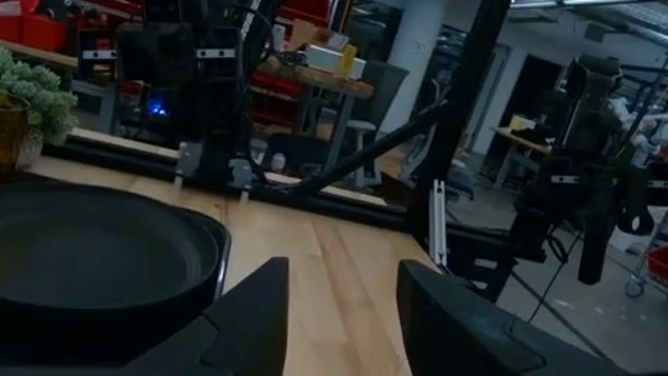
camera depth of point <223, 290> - 47.7cm
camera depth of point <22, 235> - 45.7cm
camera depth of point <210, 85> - 66.0cm
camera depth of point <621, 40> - 472.3cm
